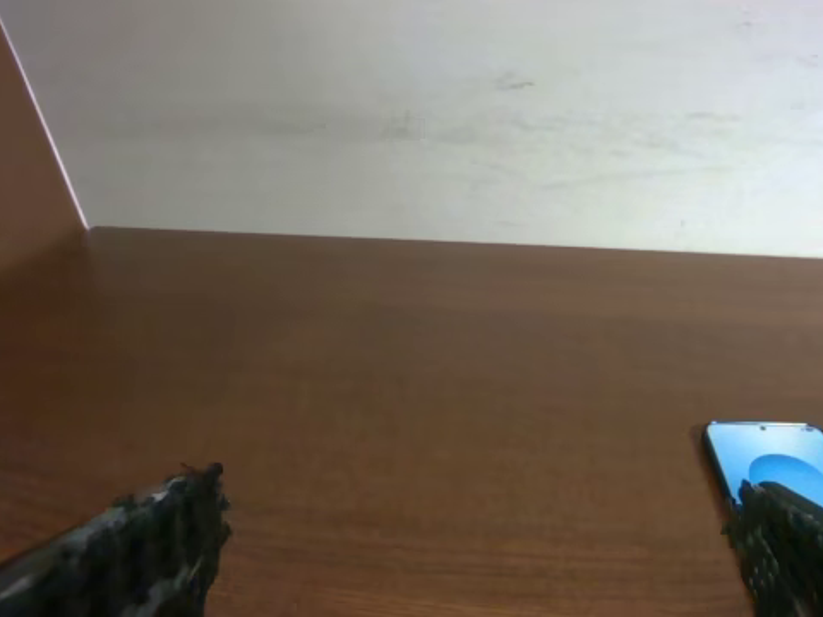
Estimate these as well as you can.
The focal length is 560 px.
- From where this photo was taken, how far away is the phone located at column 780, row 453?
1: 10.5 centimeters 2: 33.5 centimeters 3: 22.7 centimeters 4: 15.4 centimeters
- 2
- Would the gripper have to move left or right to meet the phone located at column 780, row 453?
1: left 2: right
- 2
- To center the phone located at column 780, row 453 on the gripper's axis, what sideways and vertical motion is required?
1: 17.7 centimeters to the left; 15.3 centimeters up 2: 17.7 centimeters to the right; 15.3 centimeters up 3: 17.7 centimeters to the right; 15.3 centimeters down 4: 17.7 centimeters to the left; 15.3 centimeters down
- 3
